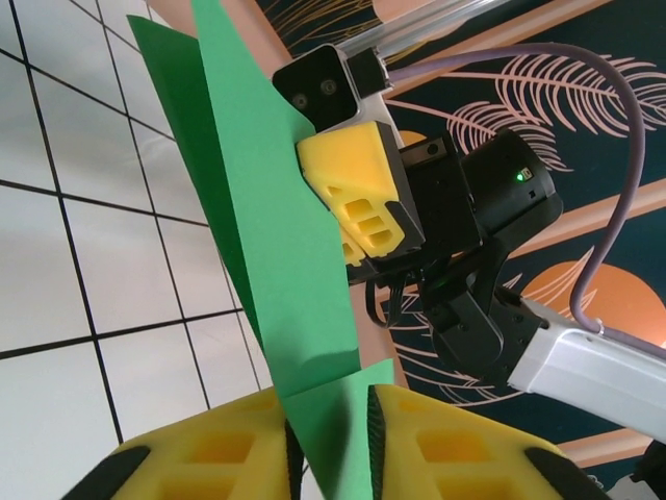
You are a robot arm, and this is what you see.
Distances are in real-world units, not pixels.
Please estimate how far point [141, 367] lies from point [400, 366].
The distance is about 524mm.
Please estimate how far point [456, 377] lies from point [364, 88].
The distance is about 605mm.
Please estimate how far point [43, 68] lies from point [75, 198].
The distance is about 104mm.
